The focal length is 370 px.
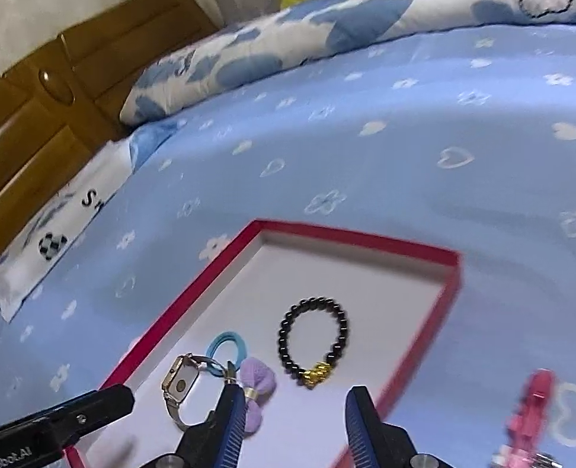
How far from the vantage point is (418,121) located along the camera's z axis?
1.403ft

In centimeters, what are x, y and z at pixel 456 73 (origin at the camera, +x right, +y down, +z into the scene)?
(26.3, -26.8, 50.0)

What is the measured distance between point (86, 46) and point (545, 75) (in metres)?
1.475

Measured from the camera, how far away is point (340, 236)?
0.980ft

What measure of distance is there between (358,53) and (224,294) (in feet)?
2.368

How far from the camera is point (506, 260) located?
22.7 cm

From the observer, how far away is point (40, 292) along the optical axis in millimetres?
636

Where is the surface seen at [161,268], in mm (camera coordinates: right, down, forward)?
(-161, 41, 445)

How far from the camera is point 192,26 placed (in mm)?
1523

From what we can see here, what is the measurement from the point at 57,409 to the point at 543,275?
0.303 metres

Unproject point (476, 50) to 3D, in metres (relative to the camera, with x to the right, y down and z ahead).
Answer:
(0.343, -0.361, 0.557)

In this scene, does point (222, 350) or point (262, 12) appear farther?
point (262, 12)

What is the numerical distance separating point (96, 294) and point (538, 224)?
21.58 inches

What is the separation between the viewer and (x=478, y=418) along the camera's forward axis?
6.25 inches

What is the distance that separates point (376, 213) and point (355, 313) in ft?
0.369

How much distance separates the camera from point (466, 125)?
37.7 cm

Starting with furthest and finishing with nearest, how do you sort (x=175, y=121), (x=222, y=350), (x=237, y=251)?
(x=175, y=121)
(x=237, y=251)
(x=222, y=350)

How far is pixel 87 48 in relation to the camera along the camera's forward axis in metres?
1.159

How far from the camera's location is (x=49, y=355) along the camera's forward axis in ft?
1.379

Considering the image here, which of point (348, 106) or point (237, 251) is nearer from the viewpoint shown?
point (237, 251)

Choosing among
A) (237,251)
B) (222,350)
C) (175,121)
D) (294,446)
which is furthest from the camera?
(175,121)

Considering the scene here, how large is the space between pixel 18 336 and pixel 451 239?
716mm

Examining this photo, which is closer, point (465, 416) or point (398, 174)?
point (465, 416)
